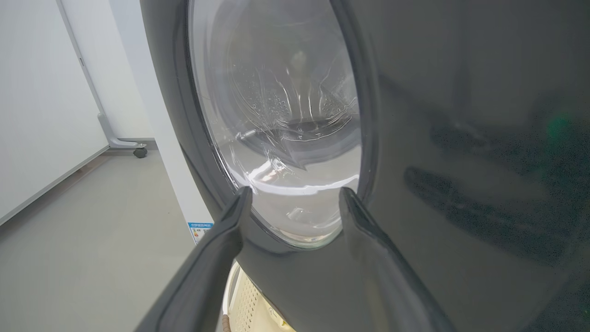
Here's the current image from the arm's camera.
Relative to the camera, the surface at <57, 265> sits at a depth of 570 mm.
Seen from the camera, the surface at <38, 220> lies at a depth of 706 mm.
The distance from the camera to the surface at <173, 257> exceeds that to the surface at <136, 65> by 254 mm.
Between the surface at <78, 272> and the surface at <140, 178>, the greater distance from the camera belongs to the surface at <140, 178>.
The estimated distance from the surface at <38, 220> to the surface at <136, 65> is 785 mm.
The distance between the lens and the surface at <69, 264> is 574 mm.
